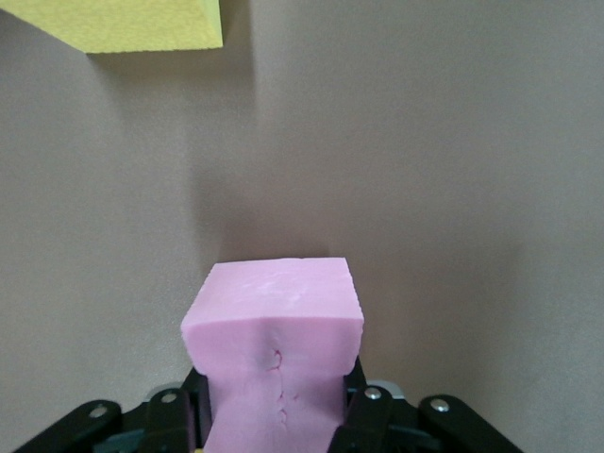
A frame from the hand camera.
Input: If this photo were flipped horizontally, which side of the yellow block at [92, 25] would the pink block at [271, 327] appear on, left or right?
Options: right | left
Output: left
Input: If this photo were printed on clear film and viewed from the back, would the yellow block at [92, 25] be on the left or right of the pink block at [271, 327]?
Options: left | right
Output: right
